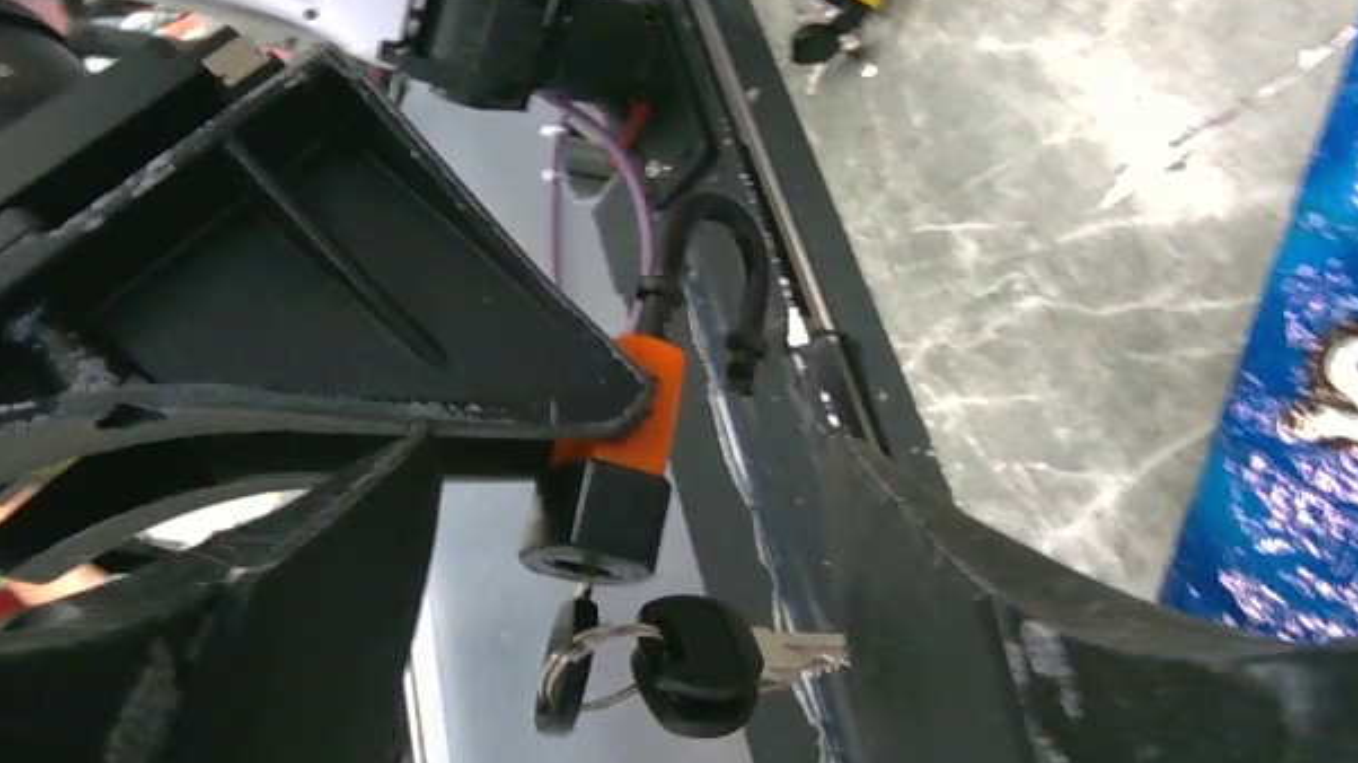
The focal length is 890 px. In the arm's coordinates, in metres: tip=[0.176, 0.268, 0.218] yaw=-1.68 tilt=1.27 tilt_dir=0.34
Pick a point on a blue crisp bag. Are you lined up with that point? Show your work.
Blue crisp bag: pixel (1273, 538)
Spot straight below the gripper: (670, 453)
Gap right in the picture ≈ 0.027 m
Gap up in the picture ≈ -0.018 m
Picture right, in the arm's axes = (cos(yaw), sin(yaw)) = (cos(-1.68), sin(-1.68)) = (-0.109, -0.994)
Picture up, in the arm's axes = (-sin(yaw), cos(yaw)) = (0.994, -0.109)
Move = gap right × picture right + gap up × picture up = 0.027 × (-0.109, -0.994) + (-0.018) × (0.994, -0.109) = (-0.021, -0.025) m
Goal = tip + move = (0.176, 0.268) + (-0.021, -0.025) = (0.155, 0.243) m
Distance to move = √((-0.021)² + (-0.025)²) = 0.033 m
Lined up (within 0.02 m)? 0.033 ≥ 0.02, so no
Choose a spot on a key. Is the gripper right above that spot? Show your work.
Key: pixel (702, 673)
Spot straight below the gripper: (670, 453)
Gap right in the picture ≈ 0.002 m
Gap up in the picture ≈ -0.036 m
Picture right, in the arm's axes = (cos(yaw), sin(yaw)) = (cos(-1.68), sin(-1.68)) = (-0.109, -0.994)
Picture up, in the arm's axes = (-sin(yaw), cos(yaw)) = (0.994, -0.109)
Move = gap right × picture right + gap up × picture up = 0.002 × (-0.109, -0.994) + (-0.036) × (0.994, -0.109) = (-0.036, 0.002) m
Goal = tip + move = (0.176, 0.268) + (-0.036, 0.002) = (0.140, 0.270) m
Distance to move = √((-0.036)² + 0.002²) = 0.036 m
Lined up (within 0.02 m)? 0.036 ≥ 0.02, so no
